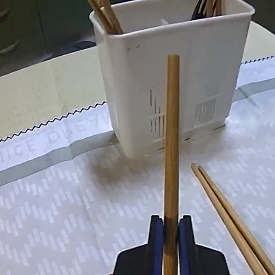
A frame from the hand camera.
<question>In the actual world, the white utensil holder at (139, 75) is how far from the surface at (223, 197), in centimeters? Answer in a sentence.</question>
<answer>From the white utensil holder at (139, 75) to the surface at (223, 197) it is 15.1 cm.</answer>
<question>Which one is deeper in the image, the white patterned tablecloth at (55, 222) or the light wooden chopstick at (170, 135)? Answer in a sentence.</question>
<answer>Between the light wooden chopstick at (170, 135) and the white patterned tablecloth at (55, 222), the greater distance from the camera belongs to the white patterned tablecloth.</answer>
<question>What depth would a depth sensor at the camera report for the white utensil holder at (139, 75), in centimeters? Answer in a sentence.</question>
<answer>As far as I can tell, the white utensil holder at (139, 75) is 25.5 cm from the camera.</answer>
<question>Say the depth of the surface at (47, 175). In centimeters, please. Tell me briefly.</question>
<answer>The depth of the surface at (47, 175) is 33.4 cm.</answer>
<question>Work out how far the surface at (262, 32) is from the camera's viewpoint. In centimeters, please. Answer in a sentence.</question>
<answer>In this image, the depth of the surface at (262, 32) is roughly 54.1 cm.</answer>
<question>The surface at (223, 197) is how far from the camera, in centimeters? Answer in a sentence.</question>
<answer>The estimated depth of the surface at (223, 197) from the camera is 29.9 cm.</answer>
<question>Work out whether the surface at (150, 30) or the surface at (30, 208) is the more distant one. Answer in a sentence.</question>
<answer>Of the surface at (150, 30) and the surface at (30, 208), the more remote from the camera is the surface at (30, 208).</answer>
<question>Which one is more in the foreground, the surface at (209, 201) or the surface at (128, 61)? Answer in a sentence.</question>
<answer>Depth-wise, of the surface at (209, 201) and the surface at (128, 61), the nearer is the surface at (128, 61).</answer>
